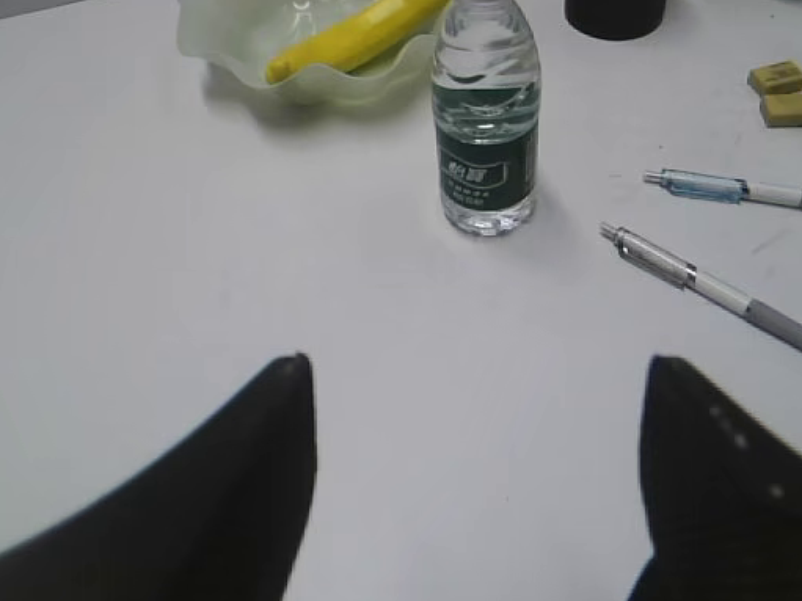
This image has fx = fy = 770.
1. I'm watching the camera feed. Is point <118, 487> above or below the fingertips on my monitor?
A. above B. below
B
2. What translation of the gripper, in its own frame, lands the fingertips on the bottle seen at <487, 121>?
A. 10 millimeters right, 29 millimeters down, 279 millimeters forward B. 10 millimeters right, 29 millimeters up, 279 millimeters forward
A
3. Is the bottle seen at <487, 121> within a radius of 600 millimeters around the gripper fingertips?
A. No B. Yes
B
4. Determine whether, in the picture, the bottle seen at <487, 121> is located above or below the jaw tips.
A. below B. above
B
